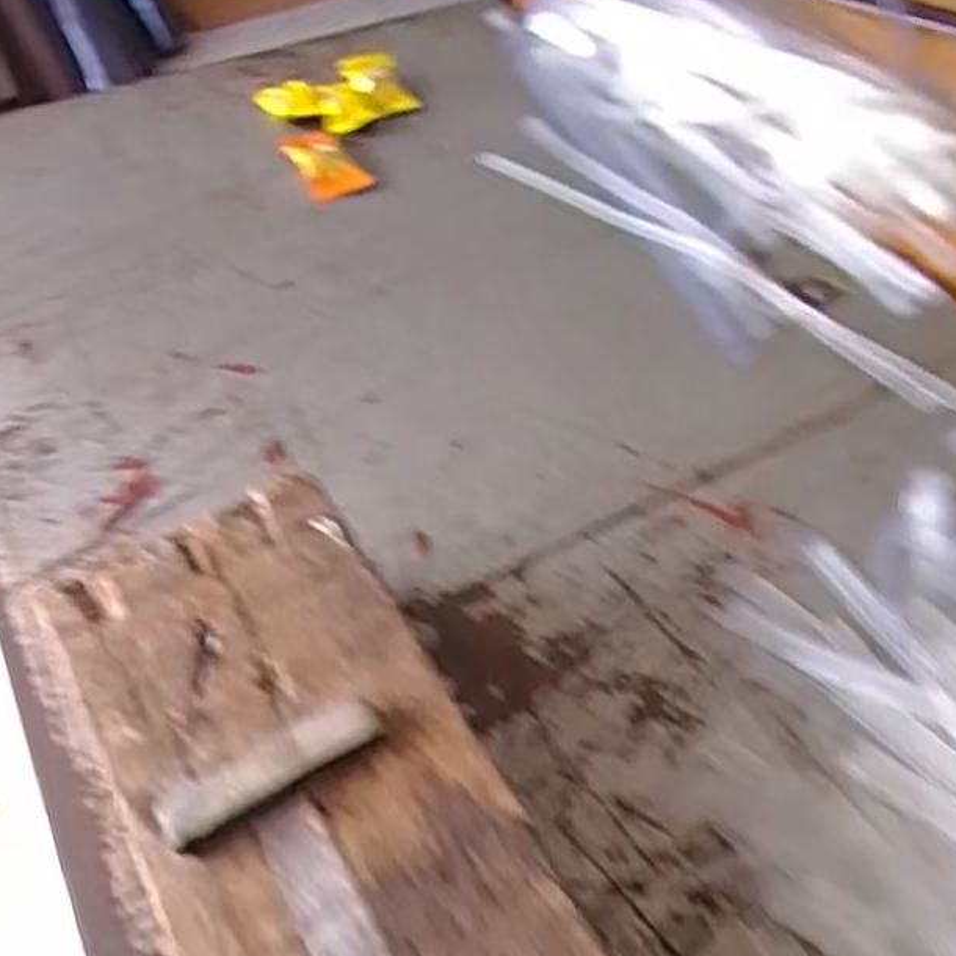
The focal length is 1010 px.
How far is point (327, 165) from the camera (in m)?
0.462
